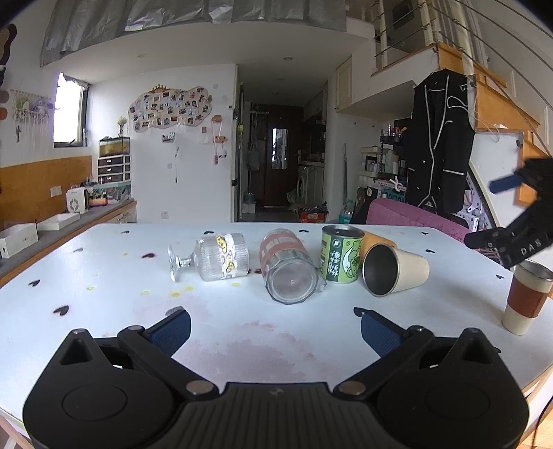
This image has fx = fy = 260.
Operator: How far does the green can extend at its longest? Tell me briefly.
Robot: That's around 10.4 cm.
Operator: What would you say the width of the green can is? Tell me briefly.
Robot: 6.5 cm
